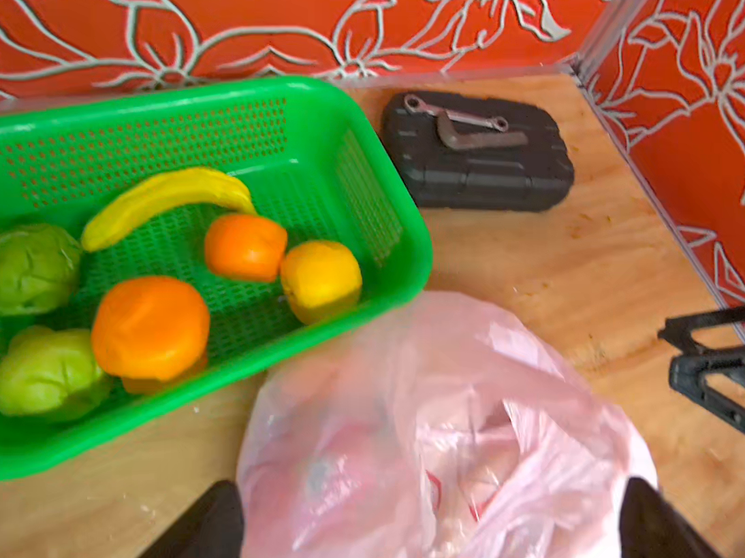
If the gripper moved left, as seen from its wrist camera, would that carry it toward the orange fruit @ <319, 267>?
yes
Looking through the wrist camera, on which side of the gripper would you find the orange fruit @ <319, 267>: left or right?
left
